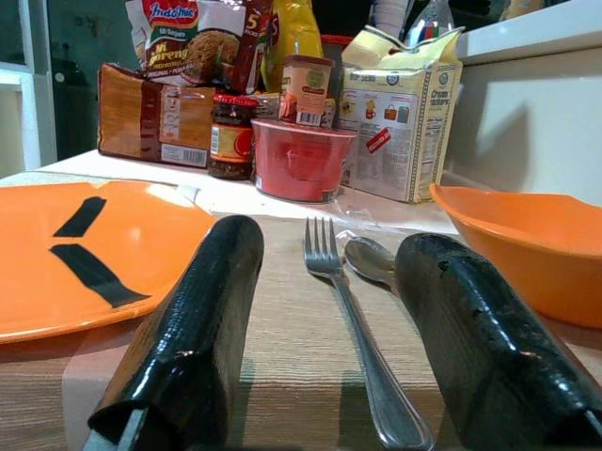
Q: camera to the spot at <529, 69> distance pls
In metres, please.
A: Roughly 0.478m
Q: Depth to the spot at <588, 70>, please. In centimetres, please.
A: Roughly 39.3cm
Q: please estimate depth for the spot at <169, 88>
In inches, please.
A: Roughly 20.7in
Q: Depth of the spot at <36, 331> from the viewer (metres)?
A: Roughly 0.144m
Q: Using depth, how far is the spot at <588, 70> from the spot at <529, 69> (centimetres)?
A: Roughly 9.3cm
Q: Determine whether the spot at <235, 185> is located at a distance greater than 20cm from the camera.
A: Yes
